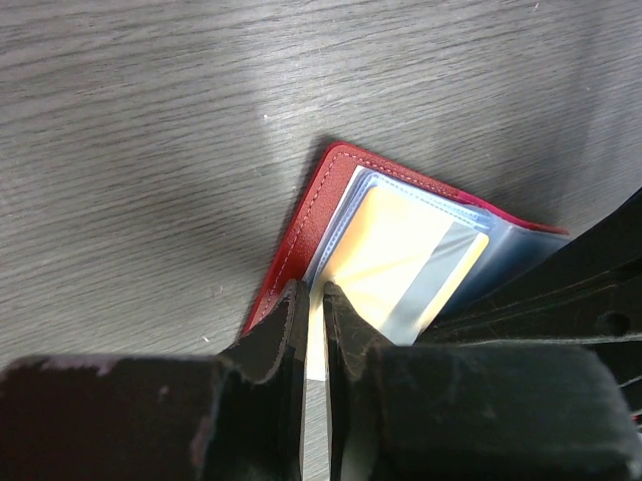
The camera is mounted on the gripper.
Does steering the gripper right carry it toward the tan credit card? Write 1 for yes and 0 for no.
1
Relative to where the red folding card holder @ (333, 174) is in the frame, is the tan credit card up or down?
down
